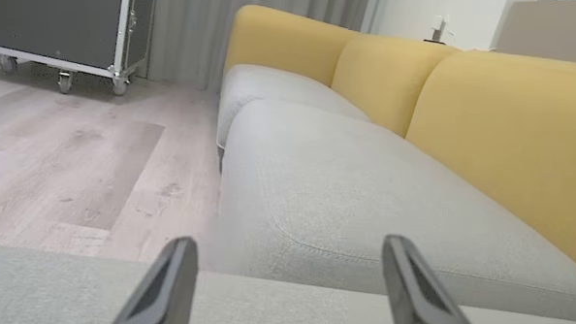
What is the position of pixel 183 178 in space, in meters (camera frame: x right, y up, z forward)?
(-0.374, -0.063, 1.700)

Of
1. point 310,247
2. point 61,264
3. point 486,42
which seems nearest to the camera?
point 61,264

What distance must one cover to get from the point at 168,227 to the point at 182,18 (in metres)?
2.54

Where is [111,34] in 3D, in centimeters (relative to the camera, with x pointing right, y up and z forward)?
(-87.7, 62.7, 240.7)

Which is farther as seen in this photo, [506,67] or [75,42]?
[75,42]

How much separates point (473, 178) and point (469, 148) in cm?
10.1

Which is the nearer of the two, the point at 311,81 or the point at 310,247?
the point at 310,247

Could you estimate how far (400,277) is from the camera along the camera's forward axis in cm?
9.1

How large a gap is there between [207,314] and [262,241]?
12.49 inches

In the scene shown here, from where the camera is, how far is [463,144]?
1.32 m

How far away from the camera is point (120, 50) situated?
2.43 metres

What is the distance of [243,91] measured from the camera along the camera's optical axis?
1.82 m

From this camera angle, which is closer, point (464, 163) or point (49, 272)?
point (49, 272)

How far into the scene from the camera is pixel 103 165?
1630 millimetres

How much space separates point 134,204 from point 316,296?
1086mm

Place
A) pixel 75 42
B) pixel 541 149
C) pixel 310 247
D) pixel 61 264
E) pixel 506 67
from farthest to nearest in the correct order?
pixel 75 42 > pixel 506 67 > pixel 541 149 > pixel 310 247 > pixel 61 264

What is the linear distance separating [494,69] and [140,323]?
139.7 centimetres

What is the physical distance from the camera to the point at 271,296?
39.0cm

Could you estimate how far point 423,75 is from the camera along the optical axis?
1.70 m

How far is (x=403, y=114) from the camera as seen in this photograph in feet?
5.76

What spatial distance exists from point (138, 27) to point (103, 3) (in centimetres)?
39.3

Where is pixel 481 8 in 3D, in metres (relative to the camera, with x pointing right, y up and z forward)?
(0.791, 0.626, 2.006)

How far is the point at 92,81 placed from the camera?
2.81m
